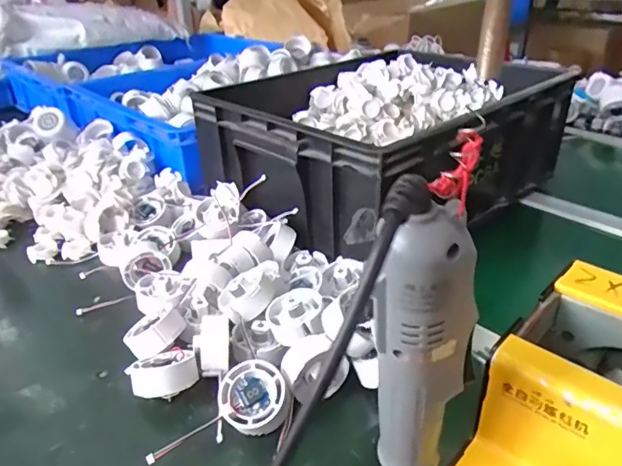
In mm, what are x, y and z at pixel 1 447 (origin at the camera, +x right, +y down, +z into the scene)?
(-247, 172, 404)

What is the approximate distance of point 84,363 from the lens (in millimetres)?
478

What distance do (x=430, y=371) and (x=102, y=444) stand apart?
0.304 metres

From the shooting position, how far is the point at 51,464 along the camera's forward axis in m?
0.388

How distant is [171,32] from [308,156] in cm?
107.5

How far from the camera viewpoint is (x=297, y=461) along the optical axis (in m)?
0.375

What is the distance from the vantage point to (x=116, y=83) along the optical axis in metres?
1.137

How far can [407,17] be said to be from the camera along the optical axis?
6.043ft

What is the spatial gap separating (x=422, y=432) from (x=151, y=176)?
638 mm

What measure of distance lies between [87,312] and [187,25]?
159.0 cm

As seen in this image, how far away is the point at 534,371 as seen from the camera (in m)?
0.264

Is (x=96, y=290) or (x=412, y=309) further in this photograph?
(x=96, y=290)

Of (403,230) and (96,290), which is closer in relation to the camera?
(403,230)

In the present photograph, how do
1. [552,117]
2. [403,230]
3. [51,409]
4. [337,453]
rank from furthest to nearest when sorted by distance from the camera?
[552,117] > [51,409] > [337,453] > [403,230]

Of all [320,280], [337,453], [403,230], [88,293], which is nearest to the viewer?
[403,230]

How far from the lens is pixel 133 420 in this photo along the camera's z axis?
422 mm

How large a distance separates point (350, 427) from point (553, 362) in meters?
0.194

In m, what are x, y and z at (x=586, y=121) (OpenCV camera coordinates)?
(0.572, -0.231, 1.050)

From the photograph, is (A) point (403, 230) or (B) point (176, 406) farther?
(B) point (176, 406)

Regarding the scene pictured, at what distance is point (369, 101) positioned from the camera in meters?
0.773

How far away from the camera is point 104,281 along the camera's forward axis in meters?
0.593

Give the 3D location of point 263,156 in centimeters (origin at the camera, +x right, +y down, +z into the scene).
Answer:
(-5.9, -9.5, 62.1)

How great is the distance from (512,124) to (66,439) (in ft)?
1.995
